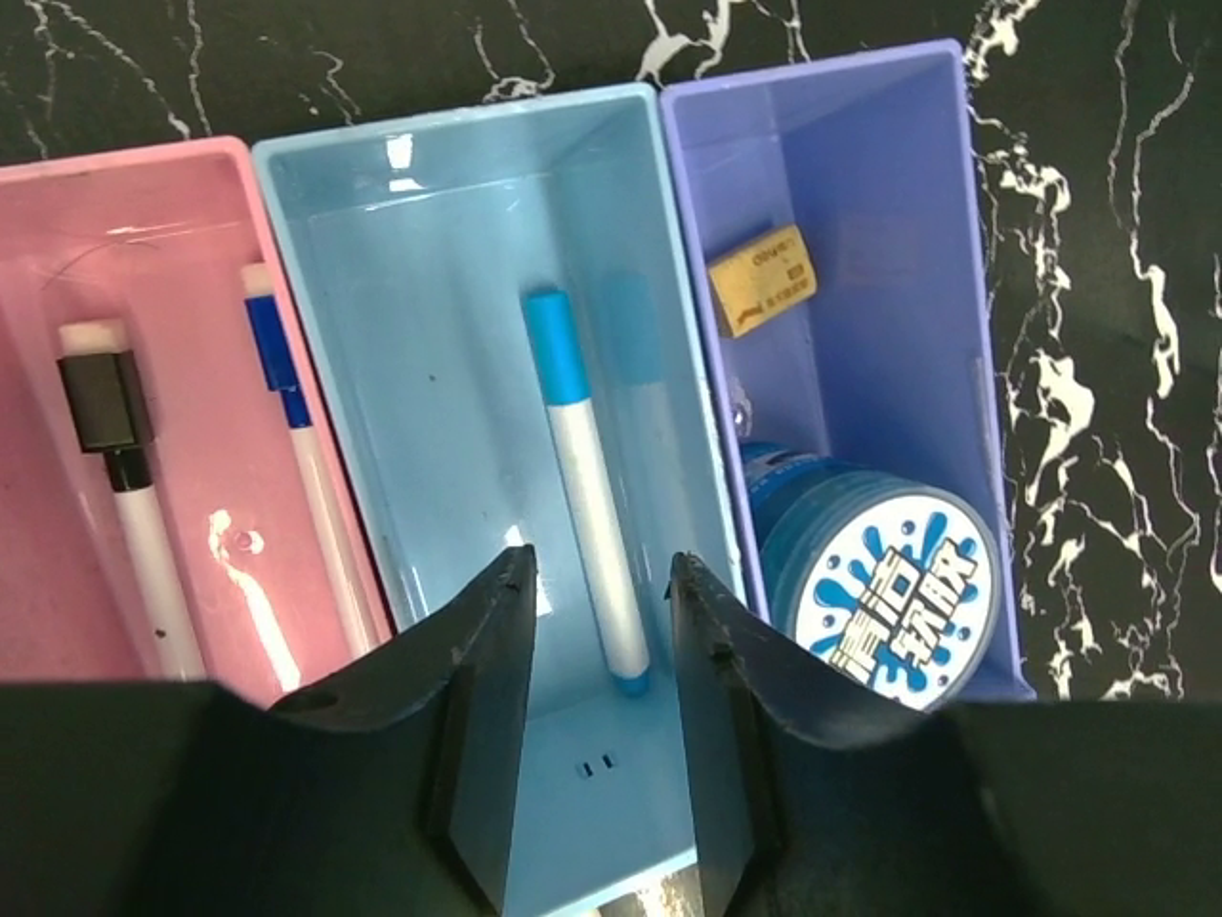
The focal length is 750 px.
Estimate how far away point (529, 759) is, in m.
0.214
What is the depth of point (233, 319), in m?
0.186
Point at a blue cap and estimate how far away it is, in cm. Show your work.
Pixel: (548, 314)
Opposite edges: (542, 293), (570, 404)
Apparent span = sqrt((570 - 542)^2 + (404 - 293)^2) = 114 px
Physical span: about 3.1 cm
Depth = focal length * physical span / apparent span = 750 * 3.1 / 114 = 20.4 cm
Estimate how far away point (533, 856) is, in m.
0.177
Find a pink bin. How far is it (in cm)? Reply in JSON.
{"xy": [142, 237], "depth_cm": 17.6}
